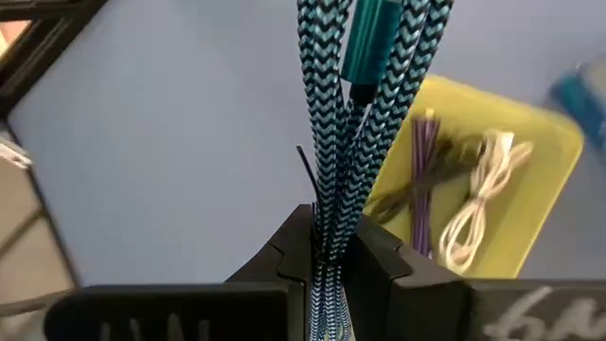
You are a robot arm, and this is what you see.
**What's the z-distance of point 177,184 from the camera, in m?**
0.380 meters

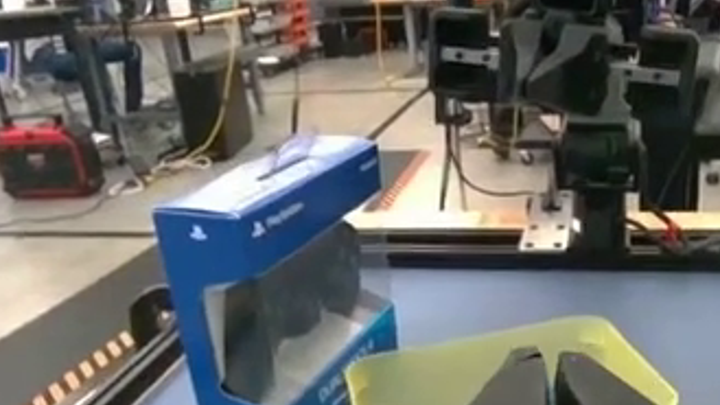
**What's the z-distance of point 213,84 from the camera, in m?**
4.832 meters

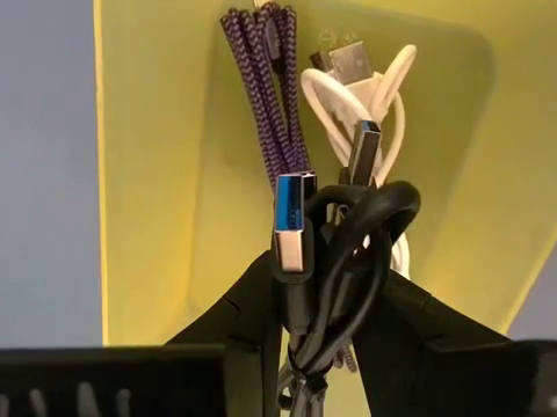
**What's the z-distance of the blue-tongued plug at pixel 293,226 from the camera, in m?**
0.076 meters

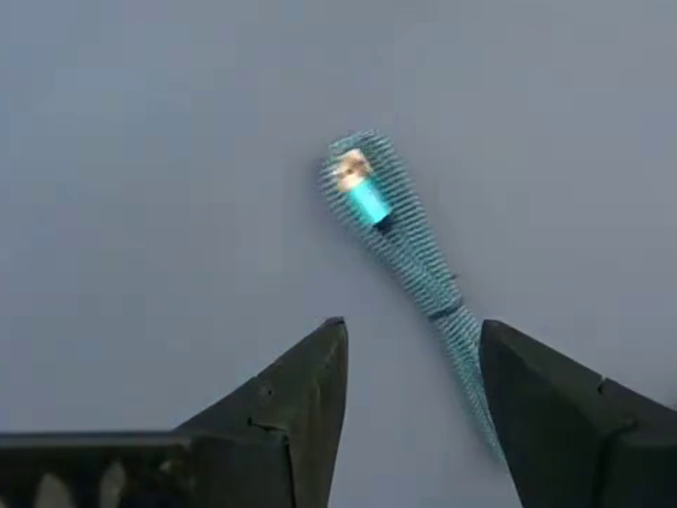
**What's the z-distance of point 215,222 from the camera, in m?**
0.165 meters

